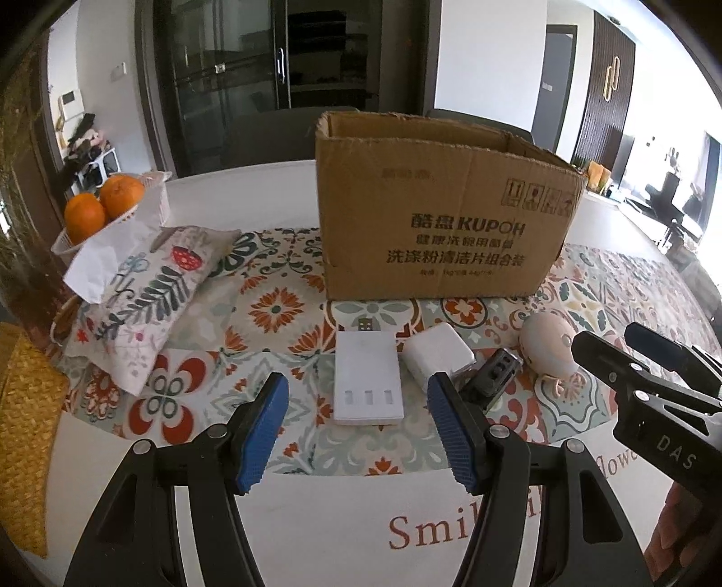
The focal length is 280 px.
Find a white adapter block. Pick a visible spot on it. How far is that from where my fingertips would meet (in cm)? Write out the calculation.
Where the fingertips would meet: at (357, 379), depth ≈ 13.1 cm
White adapter block: at (438, 355), depth ≈ 19.3 cm
Forward = object depth − fingertip depth = 19.3 − 13.1 = 6.2 cm
Right of the fingertips ≈ 5.8 cm
Down from the fingertips ≈ 0.0 cm
Straight-line distance = √(forward² + right² + down²) = √(6.2² + 5.8² + 0.0²) = 8.5 cm
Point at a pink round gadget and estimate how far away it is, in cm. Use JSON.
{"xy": [548, 346], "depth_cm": 19.2}
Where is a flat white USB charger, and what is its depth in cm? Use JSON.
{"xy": [368, 379], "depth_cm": 19.3}
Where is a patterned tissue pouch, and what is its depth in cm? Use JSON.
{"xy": [145, 294], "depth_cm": 19.5}
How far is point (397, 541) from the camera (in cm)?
12.9
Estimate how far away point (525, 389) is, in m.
0.200
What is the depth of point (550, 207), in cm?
17.9
